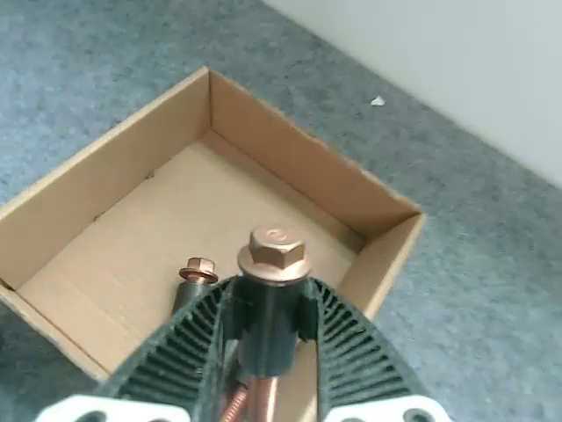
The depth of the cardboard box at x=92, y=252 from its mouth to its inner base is 50 millimetres.
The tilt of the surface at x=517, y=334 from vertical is 90 deg.
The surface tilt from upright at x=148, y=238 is 89 deg.
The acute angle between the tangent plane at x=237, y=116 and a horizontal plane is 88 deg.
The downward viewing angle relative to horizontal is 58 deg.
